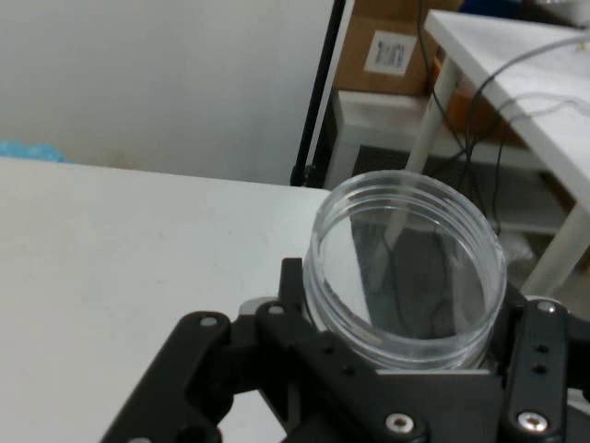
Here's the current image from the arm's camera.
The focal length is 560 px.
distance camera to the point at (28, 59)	43.3 inches
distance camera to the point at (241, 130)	49.5 inches
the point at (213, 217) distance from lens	31.5 inches
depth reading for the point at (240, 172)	52.4 inches
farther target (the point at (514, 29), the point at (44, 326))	the point at (514, 29)
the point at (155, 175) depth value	33.2 inches
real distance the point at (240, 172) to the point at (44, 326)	30.1 inches
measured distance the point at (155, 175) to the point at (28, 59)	18.6 inches
